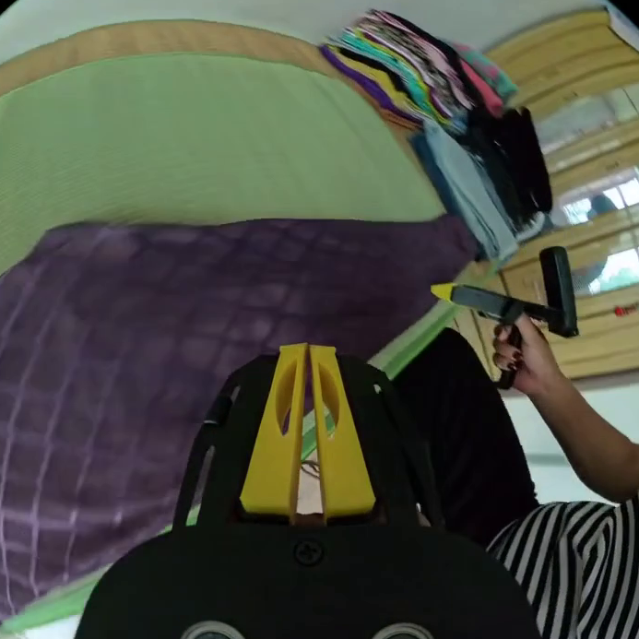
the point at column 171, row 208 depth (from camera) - 9 in
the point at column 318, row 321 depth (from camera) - 10 in
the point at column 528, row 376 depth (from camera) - 11 in
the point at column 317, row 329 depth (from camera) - 10 in
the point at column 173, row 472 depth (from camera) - 6 in
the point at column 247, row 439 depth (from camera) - 3 in
